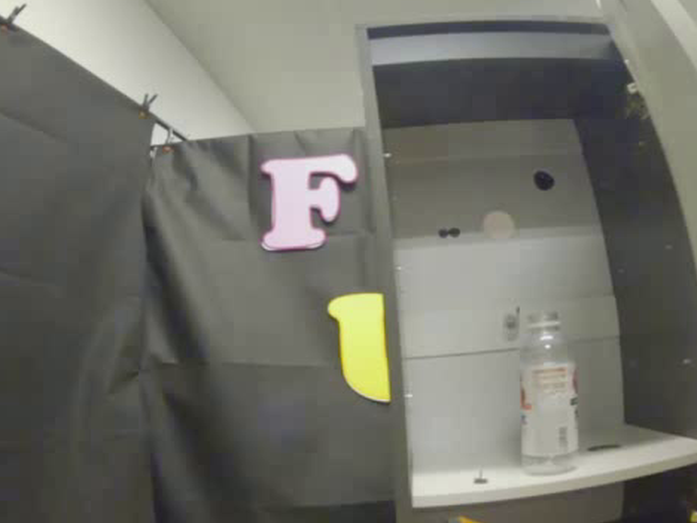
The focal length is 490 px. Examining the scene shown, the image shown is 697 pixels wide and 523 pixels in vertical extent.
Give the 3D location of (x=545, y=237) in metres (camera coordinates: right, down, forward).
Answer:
(0.327, -0.046, 0.739)

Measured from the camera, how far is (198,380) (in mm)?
1136

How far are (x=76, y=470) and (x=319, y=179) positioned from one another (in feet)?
3.469

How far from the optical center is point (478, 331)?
71.6cm

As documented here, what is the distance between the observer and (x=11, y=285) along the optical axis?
833 millimetres

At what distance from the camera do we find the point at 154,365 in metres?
1.167

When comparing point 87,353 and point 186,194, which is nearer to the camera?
point 87,353

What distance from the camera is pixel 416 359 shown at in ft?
2.354

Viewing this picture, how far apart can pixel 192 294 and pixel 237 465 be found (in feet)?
1.746

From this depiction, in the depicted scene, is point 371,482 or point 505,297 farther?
point 371,482

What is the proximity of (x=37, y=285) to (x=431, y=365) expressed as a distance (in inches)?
33.93

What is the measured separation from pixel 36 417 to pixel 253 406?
52.2 centimetres

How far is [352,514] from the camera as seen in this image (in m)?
0.973

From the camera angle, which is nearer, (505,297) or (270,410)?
(505,297)

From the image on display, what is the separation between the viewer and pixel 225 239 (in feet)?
4.302

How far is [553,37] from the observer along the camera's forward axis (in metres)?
0.569

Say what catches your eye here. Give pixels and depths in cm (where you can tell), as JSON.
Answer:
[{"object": "white shelf", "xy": [553, 471], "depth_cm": 44.2}, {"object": "cabinet", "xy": [404, 334]}, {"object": "clear plastic bottle", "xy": [548, 397]}]

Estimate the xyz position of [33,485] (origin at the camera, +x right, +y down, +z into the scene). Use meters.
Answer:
(-0.645, 0.519, 0.718)
